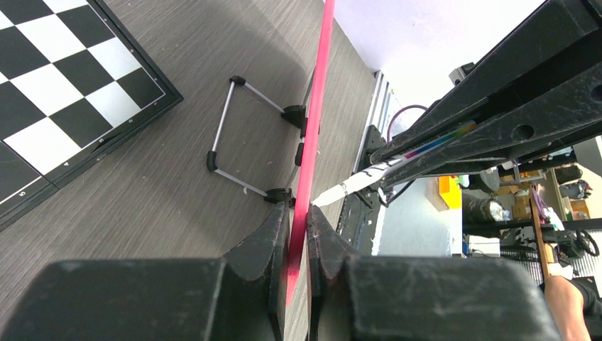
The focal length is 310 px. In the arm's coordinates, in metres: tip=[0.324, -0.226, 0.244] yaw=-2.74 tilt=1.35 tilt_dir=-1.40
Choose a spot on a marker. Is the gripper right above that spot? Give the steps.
Marker: at (362, 179)
Where the gripper would land: (135, 252)
Error right in the image ≈ 0.053 m
Error up in the image ≈ 0.027 m
Image right, in the arm's axes = (cos(yaw), sin(yaw)) = (cos(-2.74), sin(-2.74)) = (-0.920, -0.391)
Image up, in the arm's axes = (-sin(yaw), cos(yaw)) = (0.391, -0.920)
Move = error right * image right + error up * image up = 0.053 * (-0.920, -0.391) + 0.027 * (0.391, -0.920) = (-0.038, -0.046) m
New position = tip + move = (0.324, -0.226) + (-0.038, -0.046) = (0.286, -0.272) m
Length of the move = sqrt((-0.038)^2 + (-0.046)^2) = 0.060 m
Lined up (within 0.02 m)? 0.060 >= 0.02, so no
